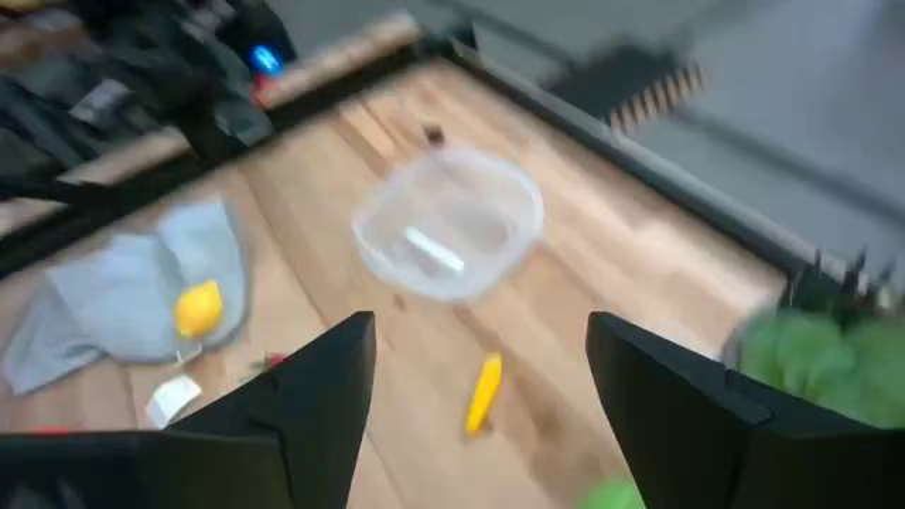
- How far do the arm's fingertips sit from the small white card seen at (177, 390) (cm)?
- About 42.6 cm.
- how far to the yellow lemon seen at (200, 304) from the fingertips
(in cm)
- About 42.6 cm.
